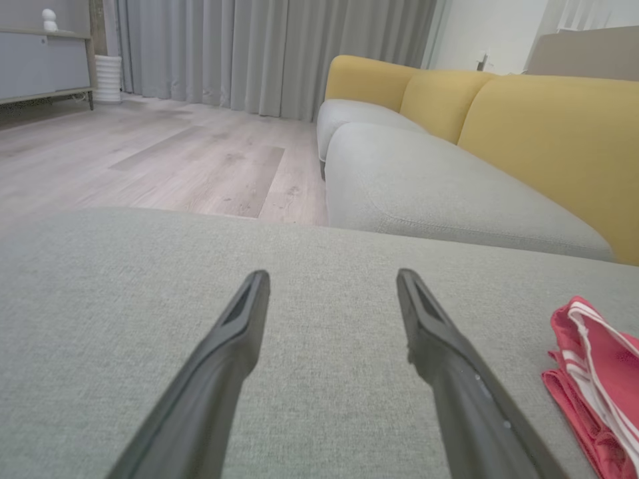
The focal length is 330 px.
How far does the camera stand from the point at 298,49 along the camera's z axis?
3.269 m

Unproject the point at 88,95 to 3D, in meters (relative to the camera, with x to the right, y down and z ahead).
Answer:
(-1.698, -1.060, 2.435)

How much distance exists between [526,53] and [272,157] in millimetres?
1481

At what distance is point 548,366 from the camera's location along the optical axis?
0.232 meters

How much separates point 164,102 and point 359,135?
110.95 inches

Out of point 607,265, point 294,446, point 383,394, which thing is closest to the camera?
point 294,446

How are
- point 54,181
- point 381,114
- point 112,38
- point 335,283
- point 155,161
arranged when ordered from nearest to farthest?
1. point 335,283
2. point 54,181
3. point 155,161
4. point 381,114
5. point 112,38

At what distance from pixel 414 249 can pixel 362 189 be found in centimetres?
36.6

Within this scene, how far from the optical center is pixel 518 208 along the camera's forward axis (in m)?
0.683

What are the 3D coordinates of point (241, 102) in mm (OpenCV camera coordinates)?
(-805, -1423, 3472)

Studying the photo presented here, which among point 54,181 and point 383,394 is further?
point 54,181

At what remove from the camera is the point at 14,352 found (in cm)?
19.4

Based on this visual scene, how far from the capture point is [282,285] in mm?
282

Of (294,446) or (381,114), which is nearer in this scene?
(294,446)

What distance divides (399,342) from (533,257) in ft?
1.008

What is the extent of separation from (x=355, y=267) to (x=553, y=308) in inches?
7.73

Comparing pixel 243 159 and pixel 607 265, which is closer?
pixel 607 265

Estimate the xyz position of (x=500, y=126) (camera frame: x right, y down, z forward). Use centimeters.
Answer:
(69.9, -43.6, 124.2)

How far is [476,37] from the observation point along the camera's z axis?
2206mm

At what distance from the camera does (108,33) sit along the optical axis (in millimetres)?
3021

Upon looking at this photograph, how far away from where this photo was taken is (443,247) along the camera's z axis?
1.353 ft

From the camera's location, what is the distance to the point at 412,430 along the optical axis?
6.99 inches

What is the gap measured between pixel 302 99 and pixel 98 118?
1.905 metres
